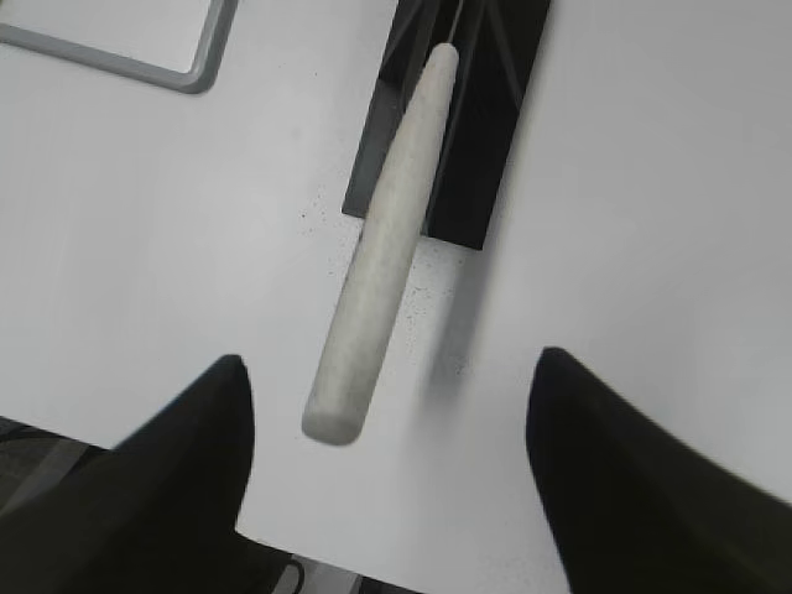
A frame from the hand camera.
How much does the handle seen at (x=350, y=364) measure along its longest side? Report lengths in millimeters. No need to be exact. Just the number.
122
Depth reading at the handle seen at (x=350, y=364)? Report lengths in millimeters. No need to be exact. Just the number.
170
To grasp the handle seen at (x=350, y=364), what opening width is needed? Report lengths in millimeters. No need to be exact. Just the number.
16
